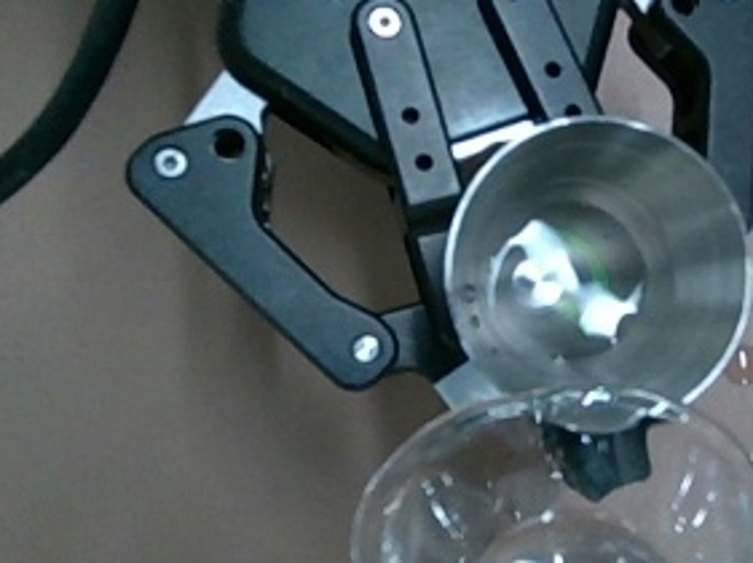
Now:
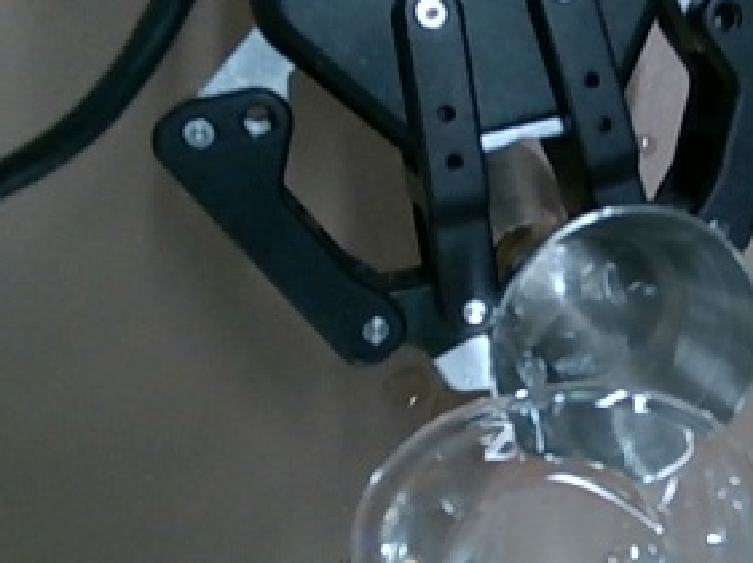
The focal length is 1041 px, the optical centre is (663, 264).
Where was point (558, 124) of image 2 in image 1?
moved
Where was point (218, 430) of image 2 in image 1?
out of view
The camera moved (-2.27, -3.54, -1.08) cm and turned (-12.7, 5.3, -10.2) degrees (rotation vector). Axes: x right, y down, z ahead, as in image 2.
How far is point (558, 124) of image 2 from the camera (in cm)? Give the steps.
Same point in image 1: it moved, so can't triangulate
Depth by eye ≈ 17.6 cm
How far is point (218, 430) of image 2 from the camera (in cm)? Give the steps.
Same point in image 1: out of view, so can't triangulate
Depth by eye ≈ 28.8 cm
